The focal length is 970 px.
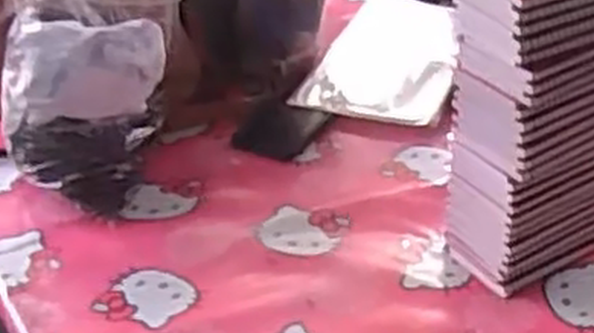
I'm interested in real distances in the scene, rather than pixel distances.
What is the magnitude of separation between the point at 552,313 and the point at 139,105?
426 mm

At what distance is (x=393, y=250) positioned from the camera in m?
0.883

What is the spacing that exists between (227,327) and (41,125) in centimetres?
27.5

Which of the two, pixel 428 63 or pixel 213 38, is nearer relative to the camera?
pixel 213 38

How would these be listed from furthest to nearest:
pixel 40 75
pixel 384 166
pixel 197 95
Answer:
pixel 197 95 → pixel 384 166 → pixel 40 75

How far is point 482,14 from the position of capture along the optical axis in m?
0.738

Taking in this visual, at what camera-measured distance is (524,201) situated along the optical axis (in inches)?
30.96

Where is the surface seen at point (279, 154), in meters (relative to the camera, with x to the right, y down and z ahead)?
(-0.018, -0.013, 1.051)

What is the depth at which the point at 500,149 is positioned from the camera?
767 millimetres

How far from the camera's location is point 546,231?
0.825 m

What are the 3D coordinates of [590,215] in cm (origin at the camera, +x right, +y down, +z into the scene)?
(26.2, 4.3, 84.5)

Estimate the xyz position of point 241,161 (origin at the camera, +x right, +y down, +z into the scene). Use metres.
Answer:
(-0.057, -0.004, 1.026)

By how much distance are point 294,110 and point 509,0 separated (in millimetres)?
427

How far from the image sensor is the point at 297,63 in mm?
1133

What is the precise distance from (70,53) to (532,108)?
0.415 metres

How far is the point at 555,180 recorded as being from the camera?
0.791 m

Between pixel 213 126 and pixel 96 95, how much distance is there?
197mm

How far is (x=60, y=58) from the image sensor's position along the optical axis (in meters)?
0.890

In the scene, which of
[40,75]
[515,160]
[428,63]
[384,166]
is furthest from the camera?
[428,63]

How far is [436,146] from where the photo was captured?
1024 mm

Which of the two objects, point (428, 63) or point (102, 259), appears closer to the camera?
point (102, 259)

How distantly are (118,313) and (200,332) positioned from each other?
79 mm

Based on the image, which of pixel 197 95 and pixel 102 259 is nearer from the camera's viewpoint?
pixel 102 259
